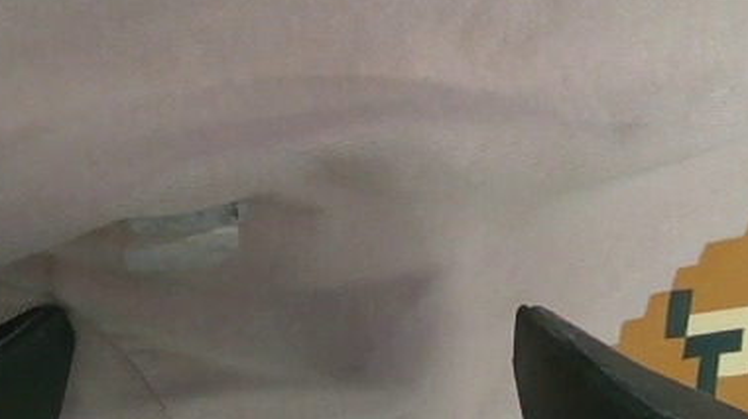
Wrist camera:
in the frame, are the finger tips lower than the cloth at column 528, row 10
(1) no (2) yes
2

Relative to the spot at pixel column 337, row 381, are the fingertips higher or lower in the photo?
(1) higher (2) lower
1

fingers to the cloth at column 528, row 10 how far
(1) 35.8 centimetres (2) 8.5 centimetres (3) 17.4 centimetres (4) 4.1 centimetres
2

